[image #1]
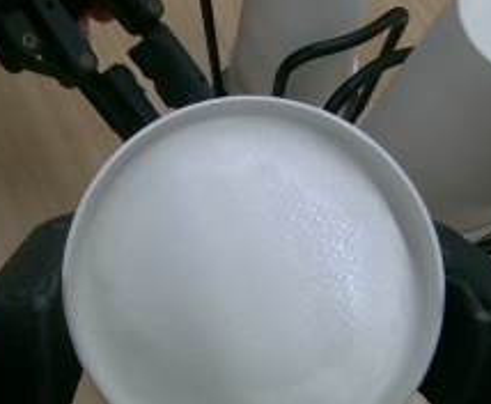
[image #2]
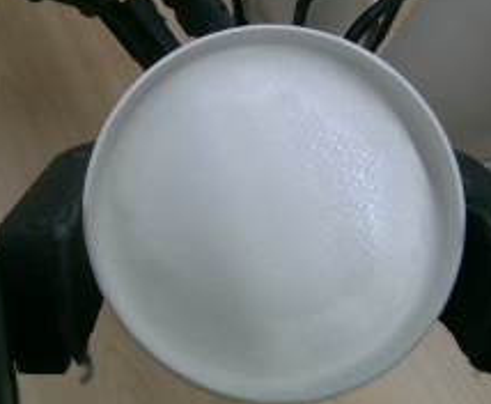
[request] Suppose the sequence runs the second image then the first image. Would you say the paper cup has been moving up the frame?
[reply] no
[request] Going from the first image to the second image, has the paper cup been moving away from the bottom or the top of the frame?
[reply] the bottom
